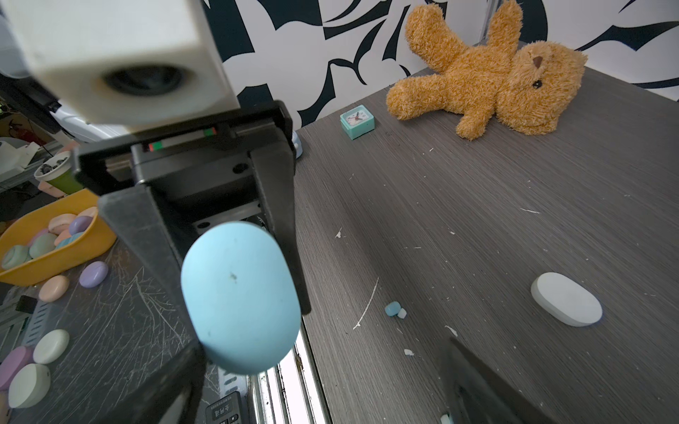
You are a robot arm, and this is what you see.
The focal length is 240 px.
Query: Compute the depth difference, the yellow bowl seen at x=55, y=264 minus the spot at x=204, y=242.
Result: 0.379 m.
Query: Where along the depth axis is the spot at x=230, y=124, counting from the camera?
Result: 0.124 m.
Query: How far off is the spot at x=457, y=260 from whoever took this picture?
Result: 0.343 m.
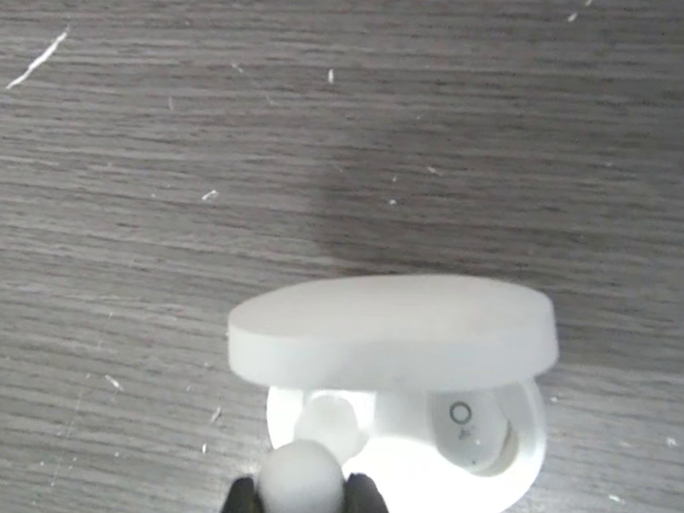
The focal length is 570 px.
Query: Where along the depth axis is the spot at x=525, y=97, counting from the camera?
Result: 0.130 m.
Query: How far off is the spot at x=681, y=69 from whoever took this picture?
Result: 0.124 m.
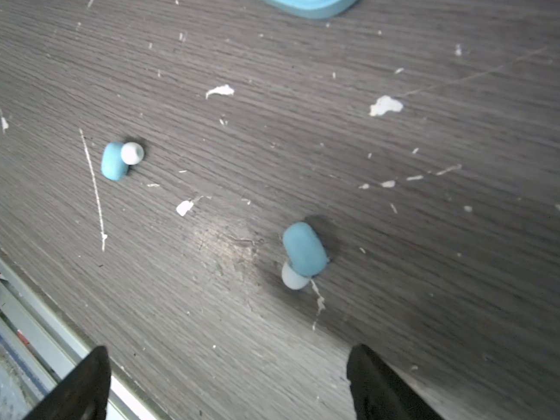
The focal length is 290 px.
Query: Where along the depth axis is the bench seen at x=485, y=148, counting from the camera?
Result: 0.113 m.
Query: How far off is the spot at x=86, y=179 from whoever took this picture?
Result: 0.175 m.
